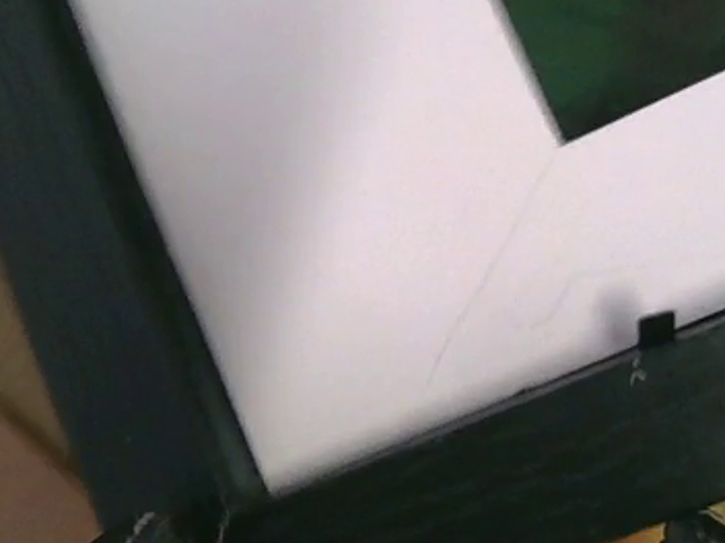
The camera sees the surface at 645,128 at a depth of 10.8 cm.
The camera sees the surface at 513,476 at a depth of 10.5 cm.
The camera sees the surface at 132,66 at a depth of 12.7 cm.
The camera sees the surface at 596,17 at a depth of 11.0 cm.
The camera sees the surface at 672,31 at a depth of 10.7 cm.
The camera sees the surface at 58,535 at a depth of 13.0 cm.
